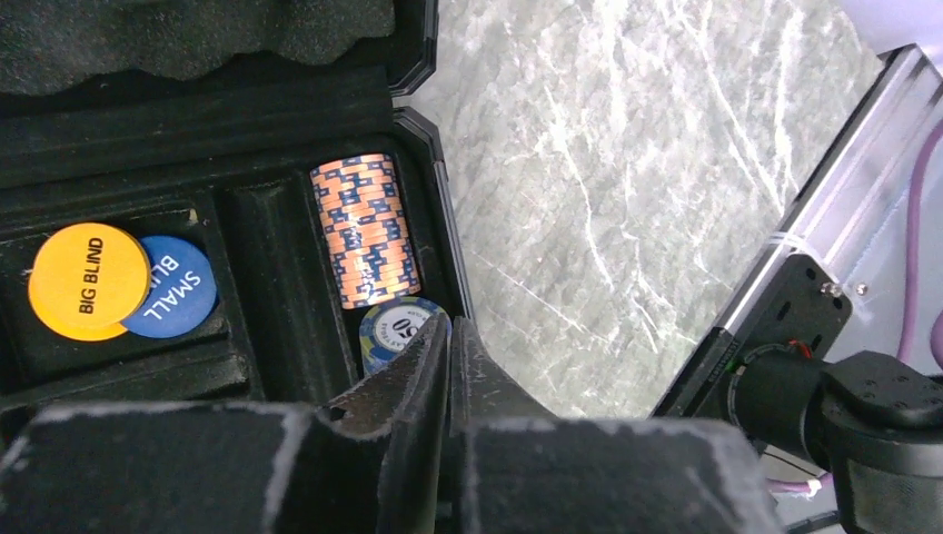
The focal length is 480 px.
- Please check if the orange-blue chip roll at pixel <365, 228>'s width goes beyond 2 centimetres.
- yep
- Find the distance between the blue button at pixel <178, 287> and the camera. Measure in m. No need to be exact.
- The blue button at pixel <178, 287> has a depth from the camera of 0.23 metres.
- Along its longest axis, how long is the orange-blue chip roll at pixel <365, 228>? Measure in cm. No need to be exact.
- A ruler laid along the orange-blue chip roll at pixel <365, 228> would read about 7 centimetres.
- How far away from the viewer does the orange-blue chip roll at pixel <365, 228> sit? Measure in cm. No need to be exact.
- From the lens, the orange-blue chip roll at pixel <365, 228> is about 22 centimetres away.
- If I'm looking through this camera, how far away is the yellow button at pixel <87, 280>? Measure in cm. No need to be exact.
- The yellow button at pixel <87, 280> sits 21 centimetres from the camera.
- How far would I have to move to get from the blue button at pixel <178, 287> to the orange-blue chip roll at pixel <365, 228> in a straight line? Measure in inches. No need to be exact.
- Taking depth into account, the blue button at pixel <178, 287> and the orange-blue chip roll at pixel <365, 228> are 4 inches apart.
